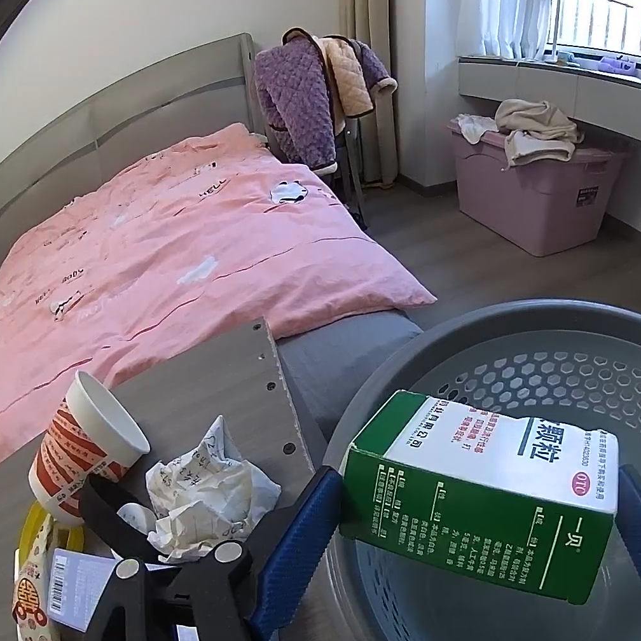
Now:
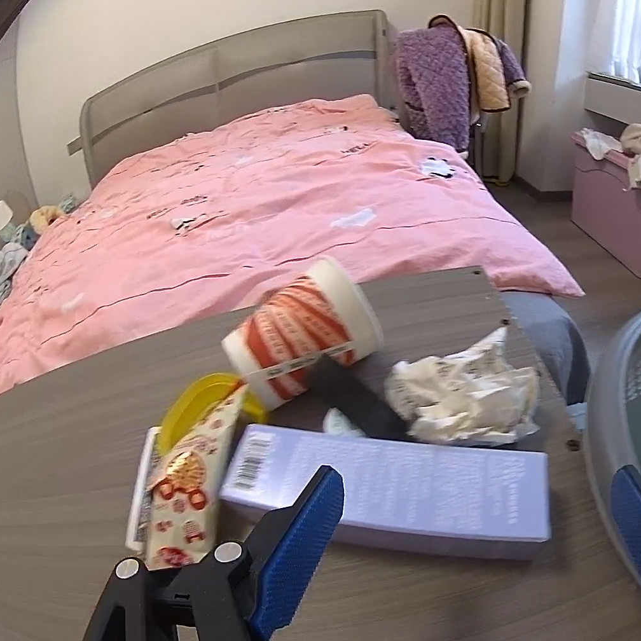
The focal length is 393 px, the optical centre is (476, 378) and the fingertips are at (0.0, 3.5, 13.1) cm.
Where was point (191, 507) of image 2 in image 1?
[38, 625]
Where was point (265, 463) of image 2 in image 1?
[63, 586]
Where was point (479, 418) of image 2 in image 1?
[186, 535]
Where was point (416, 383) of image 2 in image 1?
[154, 493]
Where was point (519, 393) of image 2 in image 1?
[230, 497]
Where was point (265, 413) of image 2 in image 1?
[77, 529]
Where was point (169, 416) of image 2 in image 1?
[22, 539]
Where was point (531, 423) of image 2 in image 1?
[255, 525]
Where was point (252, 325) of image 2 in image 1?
[39, 455]
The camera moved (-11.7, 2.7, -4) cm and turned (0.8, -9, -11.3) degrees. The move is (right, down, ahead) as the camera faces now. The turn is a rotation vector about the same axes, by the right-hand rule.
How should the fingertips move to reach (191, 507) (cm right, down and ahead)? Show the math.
Match in image 1: (38, 625)
Lens distortion: too large to triangulate
Depth ≈ 14.6 cm
Right of the camera ≈ -13.9 cm
Down from the camera ≈ 6.3 cm
Offset = (right, down, depth) - fingertips = (-13.9, 6.3, 14.6) - (0.0, 3.5, 13.1) = (-13.9, 2.8, 1.5) cm
Between the fingers? no
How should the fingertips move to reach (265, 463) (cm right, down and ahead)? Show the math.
Match in image 1: (63, 586)
Lens distortion: too large to triangulate
Depth ≈ 16.3 cm
Right of the camera ≈ -10.0 cm
Down from the camera ≈ 4.0 cm
Offset = (right, down, depth) - fingertips = (-10.0, 4.0, 16.3) - (0.0, 3.5, 13.1) = (-10.0, 0.5, 3.2) cm
Between the fingers? no
